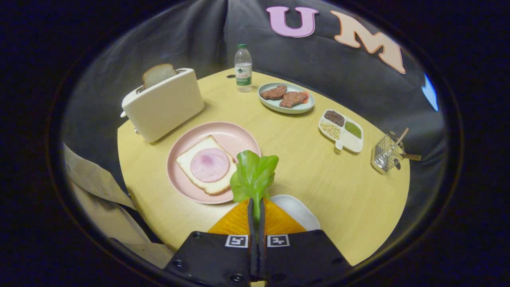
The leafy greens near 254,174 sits 15.0cm from the camera.
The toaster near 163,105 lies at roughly 25.3cm from the camera.
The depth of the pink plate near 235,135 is 31.0cm.
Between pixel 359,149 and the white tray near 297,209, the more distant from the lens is pixel 359,149.
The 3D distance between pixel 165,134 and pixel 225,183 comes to 25.7cm.
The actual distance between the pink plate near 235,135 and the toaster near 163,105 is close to 21.7cm.
